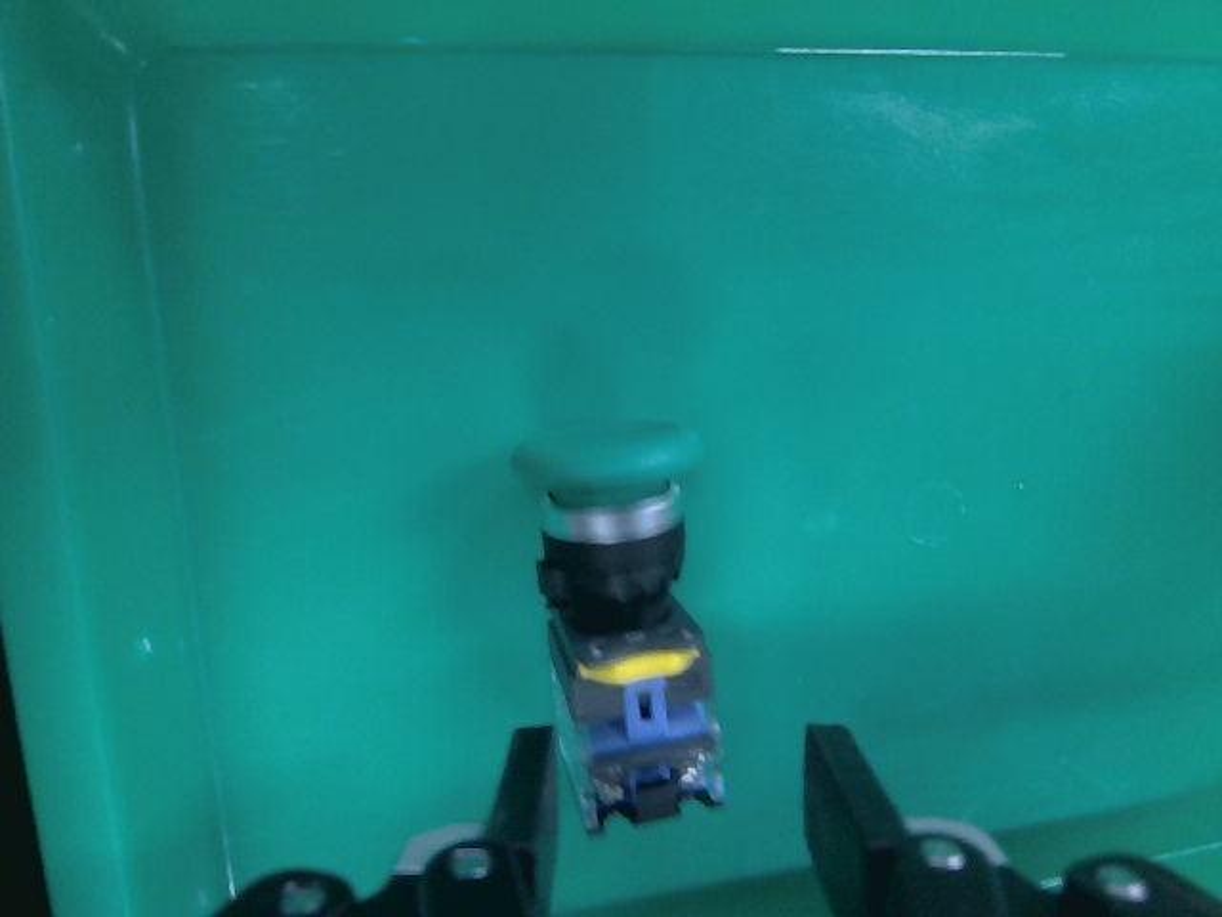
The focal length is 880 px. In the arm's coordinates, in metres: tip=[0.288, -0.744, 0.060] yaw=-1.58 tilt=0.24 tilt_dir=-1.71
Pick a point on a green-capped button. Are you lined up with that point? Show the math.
Green-capped button: pixel (592, 463)
Spot straight below the gripper: (651, 736)
Gap right in the image ≈ -0.009 m
Gap up in the image ≈ 0.055 m
Image right, in the arm's axes = (cos(yaw), sin(yaw)) = (cos(-1.58), sin(-1.58)) = (-0.009, -1.000)
Image up, in the arm's axes = (-sin(yaw), cos(yaw)) = (1.000, -0.009)
Move = gap right × image right + gap up × image up = -0.009 × (-0.009, -1.000) + 0.055 × (1.000, -0.009) = (0.055, 0.009) m
New position = tip + move = (0.288, -0.744) + (0.055, 0.009) = (0.343, -0.735) m
Length of the move = √(0.055² + 0.009²) = 0.056 m
Lined up (within 0.02 m)? 0.056 ≥ 0.02, so no
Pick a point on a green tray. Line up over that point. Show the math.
Green tray: pixel (329, 249)
Spot straight below the gripper: (651, 736)
Gap right in the image ≈ -0.060 m
Gap up in the image ≈ 0.100 m
Image right, in the arm's axes = (cos(yaw), sin(yaw)) = (cos(-1.58), sin(-1.58)) = (-0.009, -1.000)
Image up, in the arm's axes = (-sin(yaw), cos(yaw)) = (1.000, -0.009)
Move = gap right × image right + gap up × image up = -0.060 × (-0.009, -1.000) + 0.100 × (1.000, -0.009) = (0.101, 0.059) m
New position = tip + move = (0.288, -0.744) + (0.101, 0.059) = (0.389, -0.685) m
Length of the move = √(0.101² + 0.059²) = 0.117 m
Lined up before the move (within 0.02 m)? 0.117 ≥ 0.02, so no
